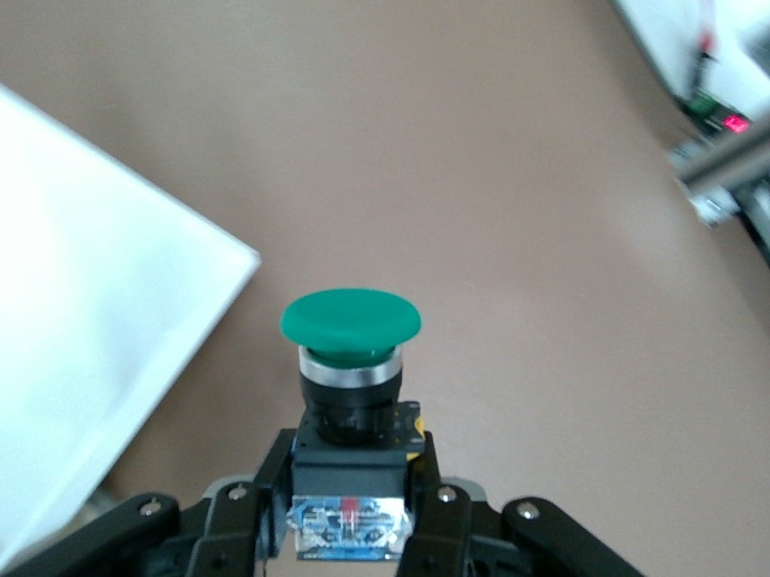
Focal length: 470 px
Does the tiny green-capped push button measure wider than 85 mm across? no
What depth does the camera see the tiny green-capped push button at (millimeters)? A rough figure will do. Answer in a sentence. The distance from the camera to the tiny green-capped push button is 128 mm.
